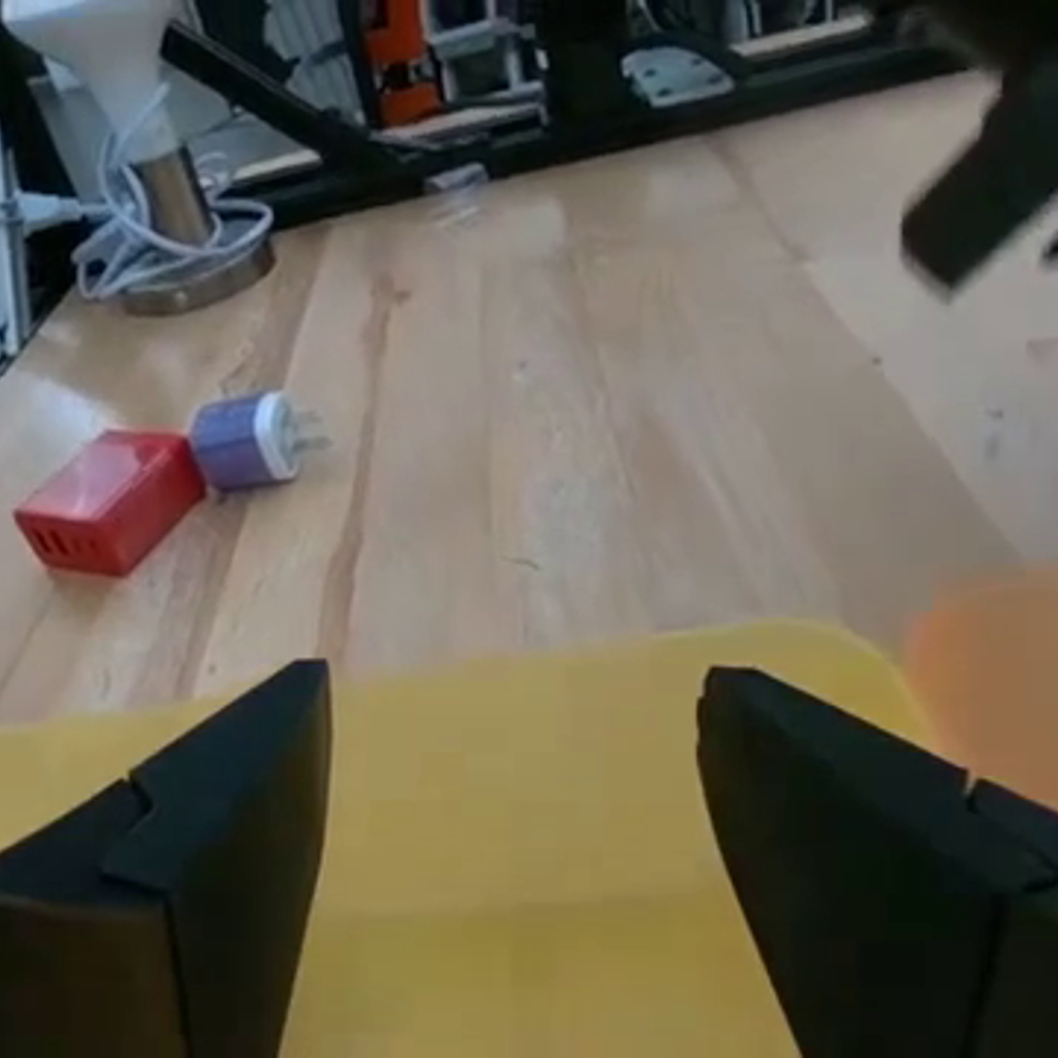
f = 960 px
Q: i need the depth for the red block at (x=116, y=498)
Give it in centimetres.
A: 33.8 centimetres
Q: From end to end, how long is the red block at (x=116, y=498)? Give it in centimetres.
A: 6.8 centimetres
